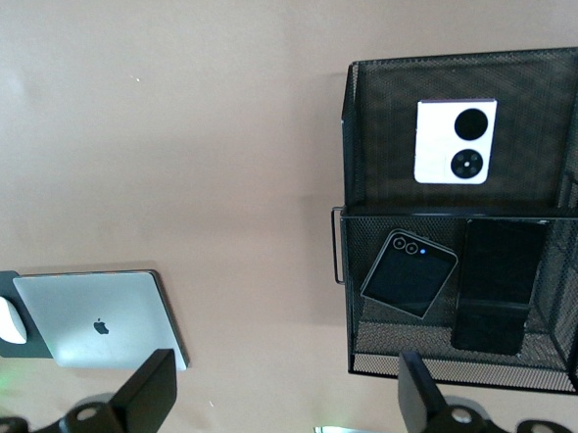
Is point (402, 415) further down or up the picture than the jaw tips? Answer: down
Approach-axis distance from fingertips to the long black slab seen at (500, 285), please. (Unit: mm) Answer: 208
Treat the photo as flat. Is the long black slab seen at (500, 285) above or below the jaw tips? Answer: above
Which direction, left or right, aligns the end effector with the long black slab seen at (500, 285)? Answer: right
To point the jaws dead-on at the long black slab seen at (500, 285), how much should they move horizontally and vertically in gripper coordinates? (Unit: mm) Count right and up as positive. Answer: 196, -27
